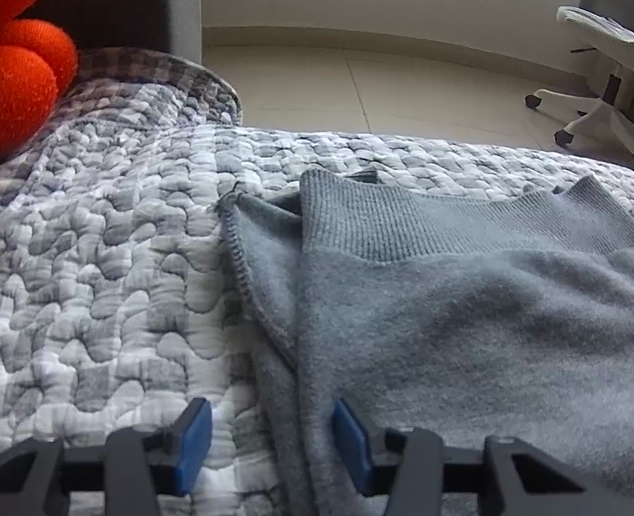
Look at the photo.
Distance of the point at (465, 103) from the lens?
Approx. 1.584 m.
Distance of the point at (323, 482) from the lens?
Approx. 0.143 m.
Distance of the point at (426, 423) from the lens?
Approx. 0.161 m.
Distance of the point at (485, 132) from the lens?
Approx. 1.405 m.
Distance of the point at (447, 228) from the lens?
Approx. 0.246 m.
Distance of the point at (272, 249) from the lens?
Approx. 0.217 m.
